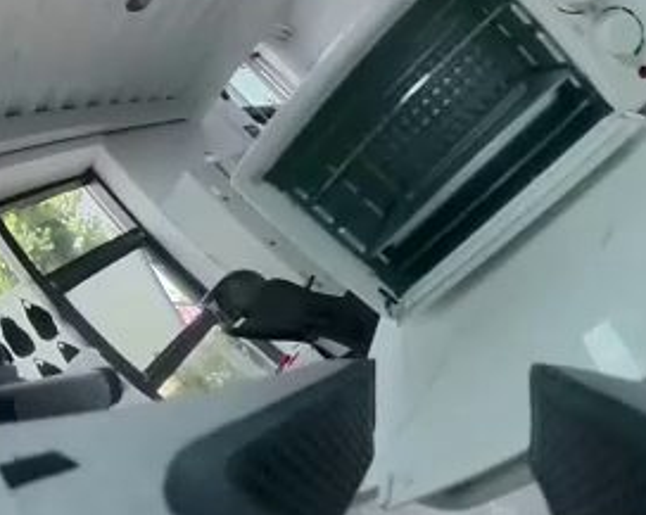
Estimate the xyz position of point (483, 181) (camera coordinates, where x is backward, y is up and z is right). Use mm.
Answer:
(-361, 82, 173)

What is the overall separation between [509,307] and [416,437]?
0.415ft

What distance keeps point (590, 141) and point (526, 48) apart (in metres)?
0.182

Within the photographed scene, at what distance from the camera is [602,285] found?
18.3cm

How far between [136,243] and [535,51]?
9.911ft

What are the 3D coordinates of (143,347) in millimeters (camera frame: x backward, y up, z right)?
(-2447, -600, -1190)

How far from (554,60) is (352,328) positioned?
1.448 meters

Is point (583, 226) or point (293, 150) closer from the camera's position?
point (583, 226)

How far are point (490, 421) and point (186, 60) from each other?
3900 millimetres

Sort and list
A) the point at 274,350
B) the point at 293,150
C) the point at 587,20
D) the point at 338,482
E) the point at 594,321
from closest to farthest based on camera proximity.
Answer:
1. the point at 338,482
2. the point at 594,321
3. the point at 587,20
4. the point at 293,150
5. the point at 274,350

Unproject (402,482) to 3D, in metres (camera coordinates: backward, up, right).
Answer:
(-0.241, -0.163, 0.046)

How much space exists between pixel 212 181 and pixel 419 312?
2.538 m

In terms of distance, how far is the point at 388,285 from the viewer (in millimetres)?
419

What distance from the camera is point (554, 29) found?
22.8 cm

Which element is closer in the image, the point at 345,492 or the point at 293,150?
the point at 345,492

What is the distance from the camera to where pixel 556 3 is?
209mm

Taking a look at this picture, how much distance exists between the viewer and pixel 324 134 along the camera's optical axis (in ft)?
1.334

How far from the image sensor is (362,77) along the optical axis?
368 mm

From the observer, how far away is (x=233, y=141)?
4060 mm

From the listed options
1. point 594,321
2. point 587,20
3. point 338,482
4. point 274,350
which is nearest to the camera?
point 338,482

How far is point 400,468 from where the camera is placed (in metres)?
0.256

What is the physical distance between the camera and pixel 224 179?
279.3cm

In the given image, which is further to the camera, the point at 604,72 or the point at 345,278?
the point at 345,278
